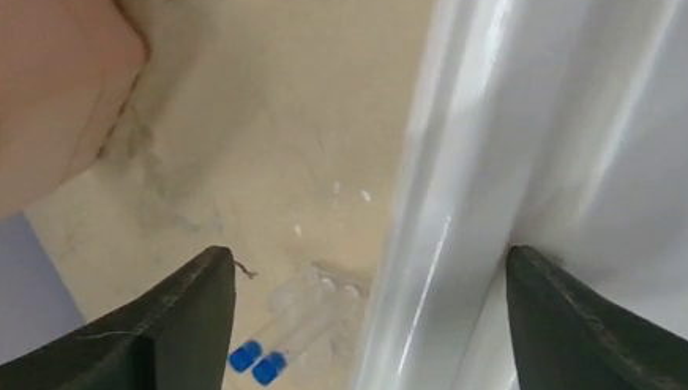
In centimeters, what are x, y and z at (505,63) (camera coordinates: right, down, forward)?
(2.7, -2.2, 11.3)

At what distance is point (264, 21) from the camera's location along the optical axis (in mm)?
380

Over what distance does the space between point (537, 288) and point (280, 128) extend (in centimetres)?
30.2

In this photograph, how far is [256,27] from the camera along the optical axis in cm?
38.7

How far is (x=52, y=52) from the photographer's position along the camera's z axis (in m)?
0.406

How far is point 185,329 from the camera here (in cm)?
11.1

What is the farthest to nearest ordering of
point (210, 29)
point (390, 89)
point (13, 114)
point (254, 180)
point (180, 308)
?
point (254, 180), point (210, 29), point (13, 114), point (390, 89), point (180, 308)

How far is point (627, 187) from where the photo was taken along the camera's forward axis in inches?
5.28

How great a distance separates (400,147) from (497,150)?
0.234m

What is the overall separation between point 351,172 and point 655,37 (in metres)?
0.270

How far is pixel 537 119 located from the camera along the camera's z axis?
119mm

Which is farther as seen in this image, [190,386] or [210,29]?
[210,29]

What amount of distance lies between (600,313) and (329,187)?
12.02 inches

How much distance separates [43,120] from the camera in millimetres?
416

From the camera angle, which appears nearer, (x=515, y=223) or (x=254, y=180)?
(x=515, y=223)

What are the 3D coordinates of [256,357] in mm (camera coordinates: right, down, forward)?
(-48, 90, 382)

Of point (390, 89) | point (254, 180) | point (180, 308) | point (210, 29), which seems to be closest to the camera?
point (180, 308)

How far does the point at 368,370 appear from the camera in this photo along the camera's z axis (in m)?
0.157

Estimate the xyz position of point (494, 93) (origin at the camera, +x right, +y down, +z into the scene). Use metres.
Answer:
(0.026, -0.017, 0.115)

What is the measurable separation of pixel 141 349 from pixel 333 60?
11.11 inches

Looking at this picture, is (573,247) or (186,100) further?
(186,100)

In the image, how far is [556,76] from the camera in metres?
0.116
